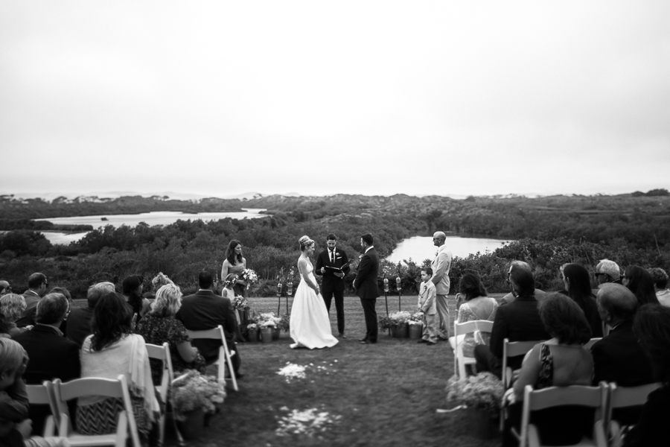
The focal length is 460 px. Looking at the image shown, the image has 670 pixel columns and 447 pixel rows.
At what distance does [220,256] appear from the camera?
32.9 m

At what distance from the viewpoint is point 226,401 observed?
525 centimetres

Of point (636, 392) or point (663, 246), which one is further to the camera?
point (663, 246)

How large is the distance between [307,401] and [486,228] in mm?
58983

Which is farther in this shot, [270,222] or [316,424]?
[270,222]

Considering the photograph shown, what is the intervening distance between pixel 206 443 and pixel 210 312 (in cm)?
166

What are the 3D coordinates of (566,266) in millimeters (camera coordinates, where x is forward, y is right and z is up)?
(4965, 2475, -458)

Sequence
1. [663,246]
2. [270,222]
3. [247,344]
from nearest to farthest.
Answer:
[247,344] → [663,246] → [270,222]

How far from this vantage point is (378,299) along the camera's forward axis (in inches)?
543

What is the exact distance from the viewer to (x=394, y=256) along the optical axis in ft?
130

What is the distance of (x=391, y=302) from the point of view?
13.0 m

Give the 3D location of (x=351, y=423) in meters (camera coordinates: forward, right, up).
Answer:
(4.64, 0.16, -2.00)

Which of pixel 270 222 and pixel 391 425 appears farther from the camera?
pixel 270 222

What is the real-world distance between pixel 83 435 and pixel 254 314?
565cm

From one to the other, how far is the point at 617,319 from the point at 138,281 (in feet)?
17.3

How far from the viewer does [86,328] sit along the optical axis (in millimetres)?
4910

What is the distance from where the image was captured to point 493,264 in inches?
674

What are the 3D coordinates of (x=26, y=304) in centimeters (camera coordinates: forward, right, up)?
(581, -387, -101)

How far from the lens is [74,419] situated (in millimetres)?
3750

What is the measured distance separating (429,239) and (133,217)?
154 ft

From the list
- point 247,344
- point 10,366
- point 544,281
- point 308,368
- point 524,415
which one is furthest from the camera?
point 544,281

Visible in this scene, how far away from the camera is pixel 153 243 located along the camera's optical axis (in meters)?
40.4

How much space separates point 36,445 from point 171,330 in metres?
2.12
